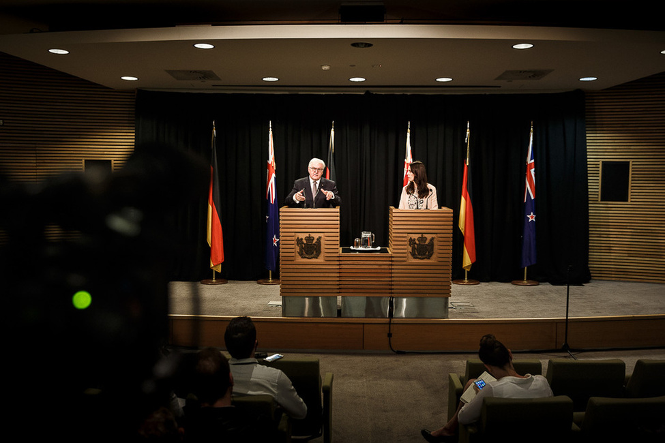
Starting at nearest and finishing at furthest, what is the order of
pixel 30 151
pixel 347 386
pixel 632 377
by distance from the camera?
1. pixel 632 377
2. pixel 347 386
3. pixel 30 151

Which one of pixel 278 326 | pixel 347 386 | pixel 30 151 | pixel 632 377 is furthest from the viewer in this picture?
pixel 30 151

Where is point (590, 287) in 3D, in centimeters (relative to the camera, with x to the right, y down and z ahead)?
(371, 95, 784)

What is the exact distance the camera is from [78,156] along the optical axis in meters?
8.12

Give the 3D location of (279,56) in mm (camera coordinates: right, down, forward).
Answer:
(-581, -1823, 6023)

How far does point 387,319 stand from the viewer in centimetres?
582

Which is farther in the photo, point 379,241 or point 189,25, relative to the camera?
point 379,241

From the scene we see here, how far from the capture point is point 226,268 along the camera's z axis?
8352 mm

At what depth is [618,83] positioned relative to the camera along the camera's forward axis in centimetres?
757

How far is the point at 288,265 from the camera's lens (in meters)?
5.82

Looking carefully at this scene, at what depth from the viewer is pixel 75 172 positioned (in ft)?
2.12

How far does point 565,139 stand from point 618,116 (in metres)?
0.88

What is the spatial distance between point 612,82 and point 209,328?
20.5 feet

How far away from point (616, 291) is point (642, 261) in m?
1.02

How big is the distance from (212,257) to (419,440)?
4646 millimetres

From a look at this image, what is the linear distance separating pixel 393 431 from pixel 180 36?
13.2 ft

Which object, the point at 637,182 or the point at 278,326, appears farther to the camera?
the point at 637,182

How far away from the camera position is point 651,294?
7383 mm

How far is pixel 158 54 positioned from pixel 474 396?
15.6 ft

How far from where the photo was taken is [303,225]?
5.77m

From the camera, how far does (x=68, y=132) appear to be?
8086 millimetres

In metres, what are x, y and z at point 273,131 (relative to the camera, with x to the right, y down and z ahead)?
(-0.89, -1.36, 8.25)

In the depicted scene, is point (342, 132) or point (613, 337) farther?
point (342, 132)
